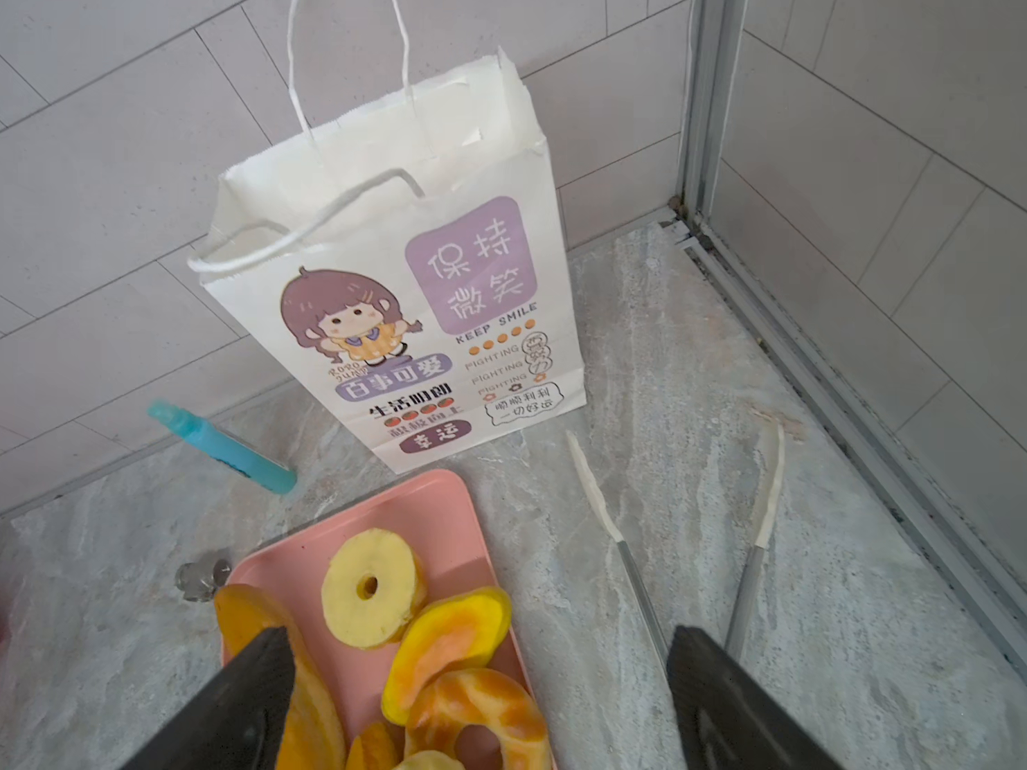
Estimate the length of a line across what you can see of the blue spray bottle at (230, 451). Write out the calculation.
Physical span ≈ 16.4 cm
Edge pixels: (151, 404), (292, 487)
Apparent span = √((292 - 151)² + (487 - 404)²) = 164 px
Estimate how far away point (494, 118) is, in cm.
33.9
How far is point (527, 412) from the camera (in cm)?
45.8
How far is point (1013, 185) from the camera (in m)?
0.267
